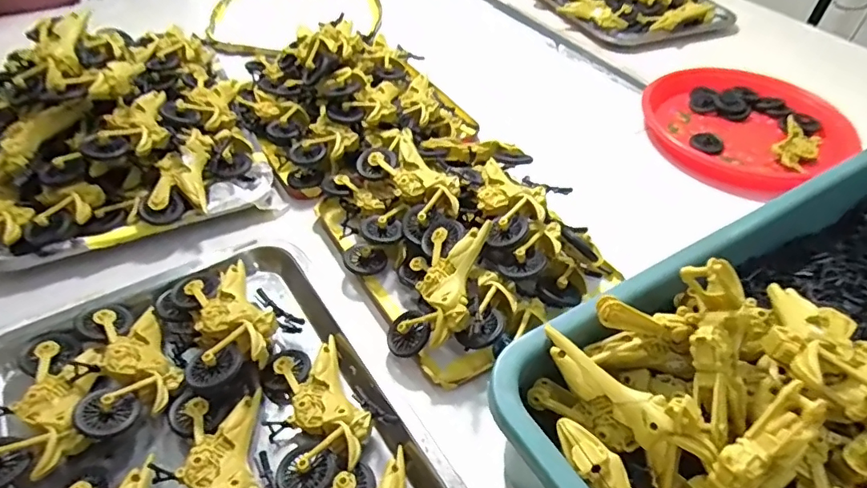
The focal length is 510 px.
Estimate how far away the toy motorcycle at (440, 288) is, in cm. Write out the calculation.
Opposite edges: (445, 229), (404, 357)
True size ≈ 10.6 cm
Apparent size = √((445 - 404)² + (357 - 229)²) = 134 px
Depth = focal length × true size / apparent size = 510 × 10.6 / 134 = 40.3 cm
